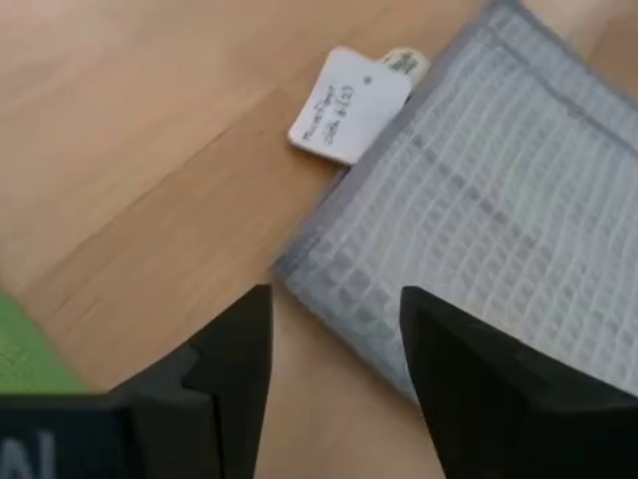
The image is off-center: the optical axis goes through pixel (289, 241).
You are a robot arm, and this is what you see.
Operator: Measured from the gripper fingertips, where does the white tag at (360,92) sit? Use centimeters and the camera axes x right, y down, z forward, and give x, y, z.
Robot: (2.0, -7.8, 6.6)
